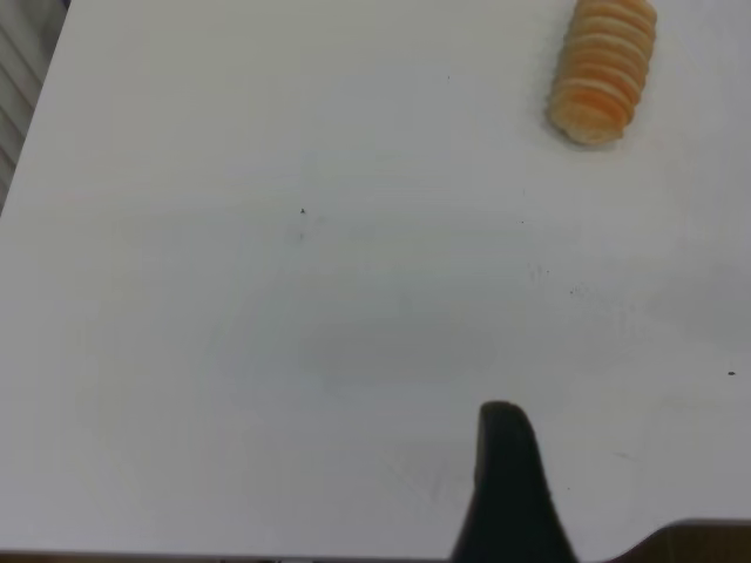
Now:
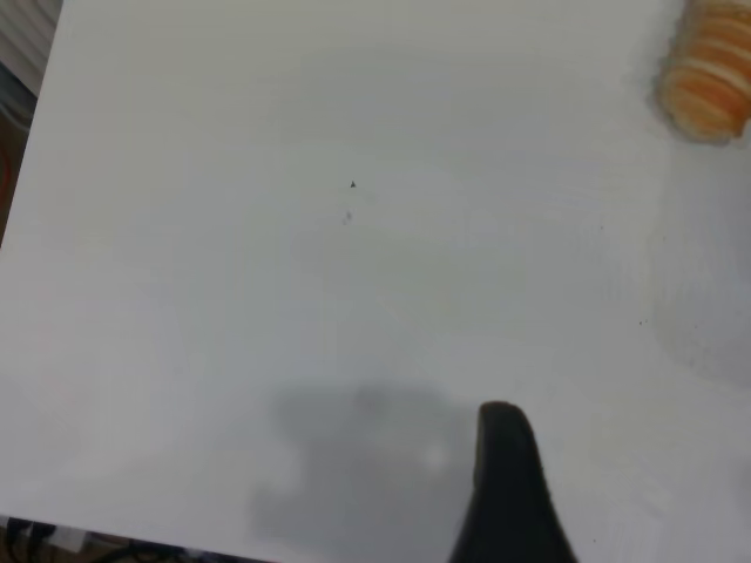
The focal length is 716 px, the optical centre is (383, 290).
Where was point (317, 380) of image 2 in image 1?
[284, 375]
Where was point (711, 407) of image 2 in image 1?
[647, 353]
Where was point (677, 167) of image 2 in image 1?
[576, 169]
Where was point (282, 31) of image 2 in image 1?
[231, 101]
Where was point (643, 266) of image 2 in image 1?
[564, 246]
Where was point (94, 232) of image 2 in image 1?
[64, 272]
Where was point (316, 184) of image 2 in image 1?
[270, 212]
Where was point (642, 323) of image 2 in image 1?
[572, 291]
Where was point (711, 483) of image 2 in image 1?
[662, 419]
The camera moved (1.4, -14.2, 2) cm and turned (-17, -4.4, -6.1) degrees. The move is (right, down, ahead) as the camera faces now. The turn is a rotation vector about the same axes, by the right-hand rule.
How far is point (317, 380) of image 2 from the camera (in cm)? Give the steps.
Match in image 1: (284, 375)
Lens distortion: small
Corrected for the turn = (284, 375) rotated by (17, 4.4, 6.1) degrees = (342, 153)
Shift in y = 153 − 380 = -227 px
Pixels from centre = 153 − 290 = -137 px
Depth = (focal length × move down − pixels from centre × move ahead) ÷ shift = (716 × (-14.2) − (-137) × 2) ÷ (-227) = (-10167.2 − (-274)) ÷ (-227) = -9893.2 ÷ (-227) = 43.6 cm
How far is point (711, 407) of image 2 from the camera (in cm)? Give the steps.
Match in image 1: (647, 353)
Lens distortion: small
Corrected for the turn = (647, 353) rotated by (17, 4.4, 6.1) degrees = (718, 170)
Shift in y = 170 − 407 = -237 px
Pixels from centre = 170 − 290 = -120 px
Depth = (focal length × move down − pixels from centre × move ahead) ÷ shift = (716 × (-14.2) − (-120) × 2) ÷ (-237) = (-10167.2 − (-240)) ÷ (-237) = -9927.2 ÷ (-237) = 41.9 cm
